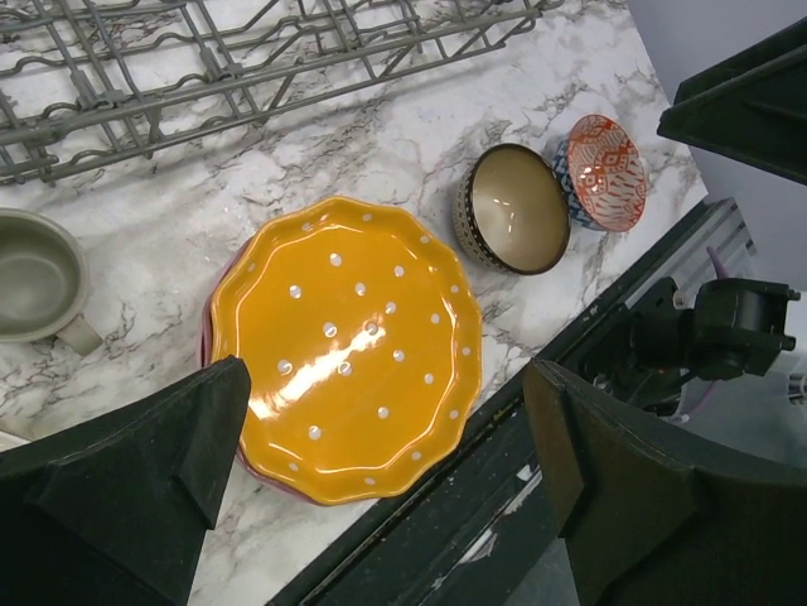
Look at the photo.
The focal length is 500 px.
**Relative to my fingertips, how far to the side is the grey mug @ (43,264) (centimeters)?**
Roughly 20.4 cm to the left.

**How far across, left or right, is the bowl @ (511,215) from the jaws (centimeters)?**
From here, 10.5 cm to the right.

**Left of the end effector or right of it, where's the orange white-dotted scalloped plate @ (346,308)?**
Left, no doubt.

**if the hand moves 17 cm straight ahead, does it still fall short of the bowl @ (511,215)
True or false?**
true

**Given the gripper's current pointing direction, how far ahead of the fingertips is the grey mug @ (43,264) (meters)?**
Roughly 0.120 m ahead of the tips.

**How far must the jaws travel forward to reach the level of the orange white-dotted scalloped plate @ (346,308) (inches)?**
5.2 in from the fingertips.

